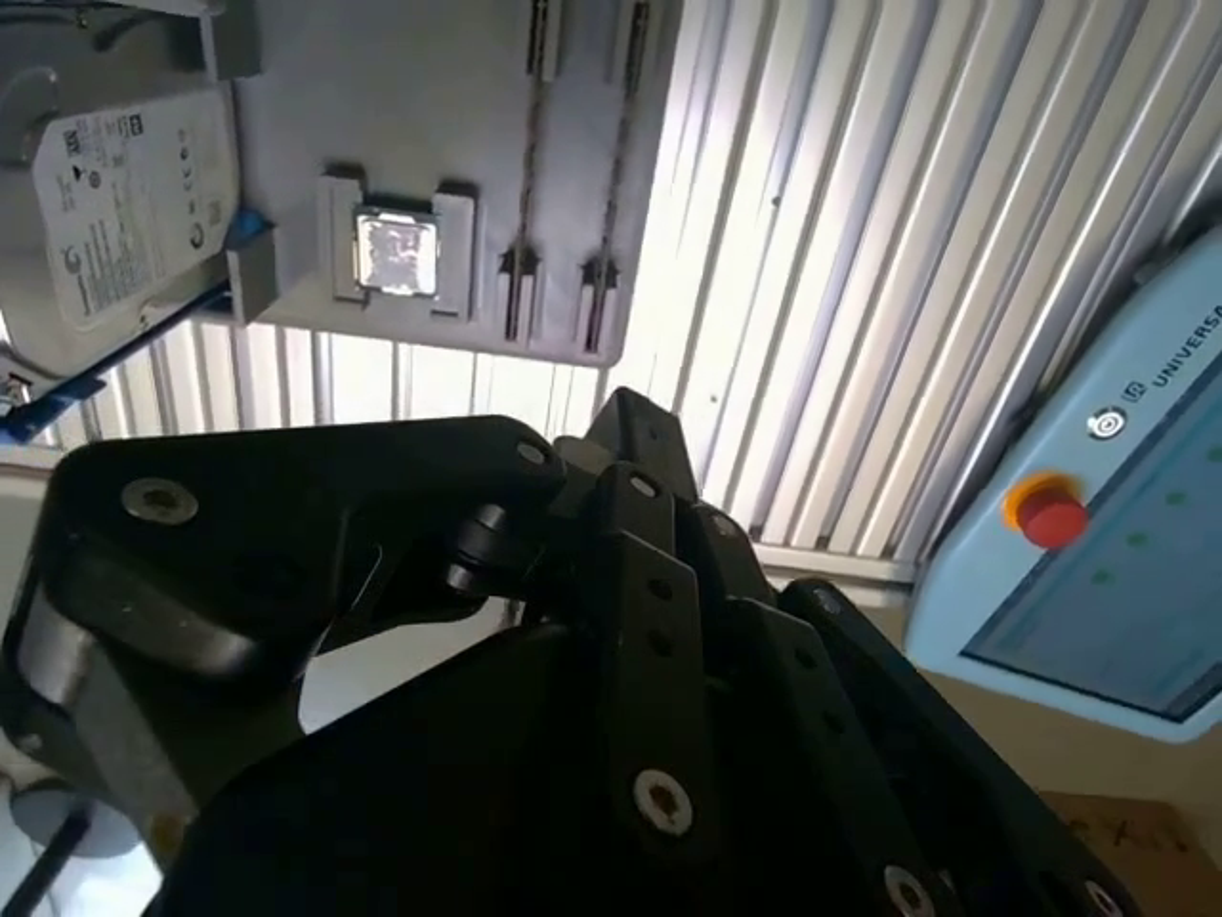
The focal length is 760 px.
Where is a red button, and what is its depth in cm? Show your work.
Pixel: (1054, 520)
Edge pixels: (1031, 492), (1072, 543)
Span in the image = √((1072 − 1031)² + (543 − 492)²) = 65 px
Physical span ≈ 3.0 cm
Distance from the camera = focal length × physical span / span in the image = 760 × 3.0 / 65 = 35.1 cm
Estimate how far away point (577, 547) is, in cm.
11.2
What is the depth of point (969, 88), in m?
0.305
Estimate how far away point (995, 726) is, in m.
0.498
